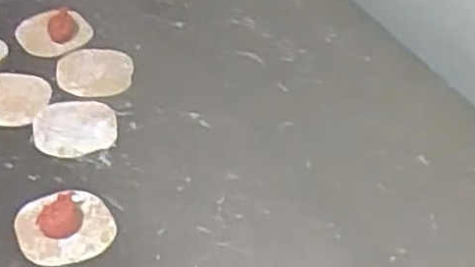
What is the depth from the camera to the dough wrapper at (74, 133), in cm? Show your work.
Edges: (32, 130), (118, 130)
True size across the line of sight ≈ 8.7 cm
Apparent size = 118 − 32 = 86 px
Focal length ≈ 750 px
Depth = focal length × true size ÷ apparent size = 750 × 8.7 ÷ 86 = 75.9 cm
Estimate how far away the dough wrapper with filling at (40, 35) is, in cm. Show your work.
Edges: (21, 47), (84, 19)
True size across the line of sight ≈ 8.1 cm
Apparent size = √((84 − 21)² + (47 − 19)²) = 69 px
Depth = focal length × true size ÷ apparent size = 750 × 8.1 ÷ 69 = 88.0 cm
